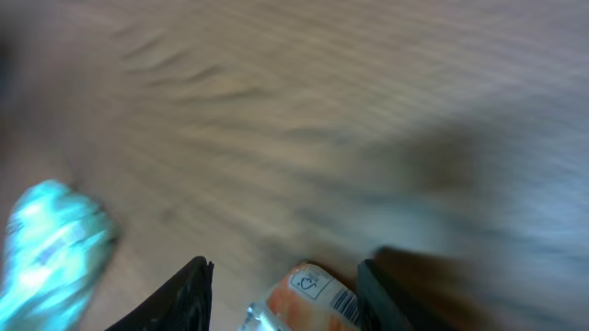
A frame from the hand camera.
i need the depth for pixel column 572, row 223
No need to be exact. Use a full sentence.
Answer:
The estimated depth of pixel column 572, row 223 from the camera is 87 millimetres.
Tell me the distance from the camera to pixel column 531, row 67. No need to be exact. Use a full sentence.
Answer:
Pixel column 531, row 67 appears at a camera distance of 97 millimetres.
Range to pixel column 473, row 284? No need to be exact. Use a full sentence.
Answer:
The camera's distance to pixel column 473, row 284 comes out to 95 millimetres.
